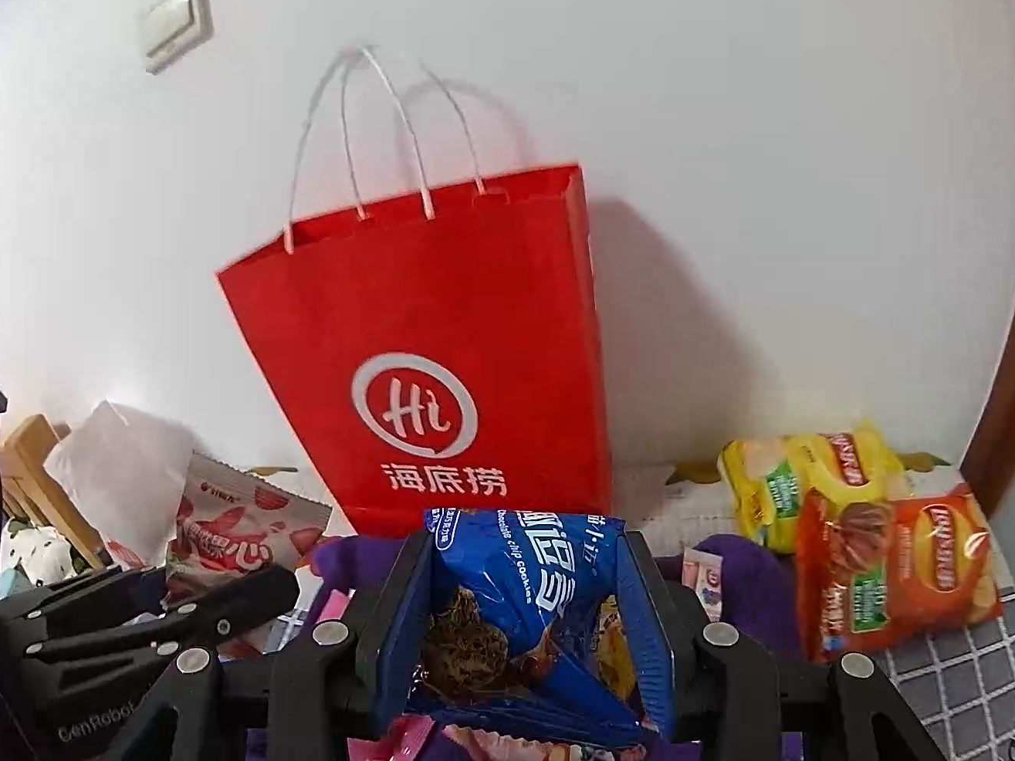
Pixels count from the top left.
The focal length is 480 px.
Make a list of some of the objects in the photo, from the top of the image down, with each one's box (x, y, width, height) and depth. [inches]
1. red paper bag: [218, 165, 393, 371]; 10.2 in
2. yellow snack bag: [719, 424, 183, 129]; 12.8 in
3. blue white package: [409, 509, 232, 240]; 3.8 in

